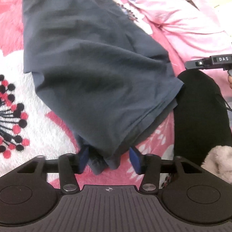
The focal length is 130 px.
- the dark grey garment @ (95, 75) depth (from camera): 15.9 centimetres.
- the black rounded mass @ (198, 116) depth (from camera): 26.4 centimetres.
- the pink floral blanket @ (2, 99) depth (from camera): 11.8 centimetres.
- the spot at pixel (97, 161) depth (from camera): 16.4 centimetres.
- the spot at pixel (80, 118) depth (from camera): 14.4 centimetres.
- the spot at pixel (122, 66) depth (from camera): 20.5 centimetres.
